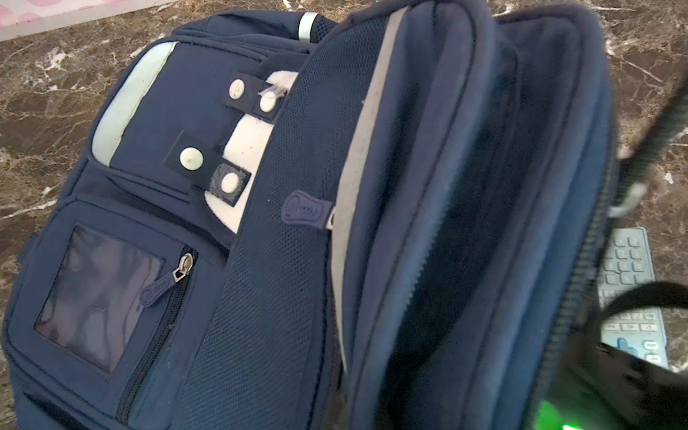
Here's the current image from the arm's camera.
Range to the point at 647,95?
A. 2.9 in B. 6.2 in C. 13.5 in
C
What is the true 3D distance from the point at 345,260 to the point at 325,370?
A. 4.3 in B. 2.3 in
B
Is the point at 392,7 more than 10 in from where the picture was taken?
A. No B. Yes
A
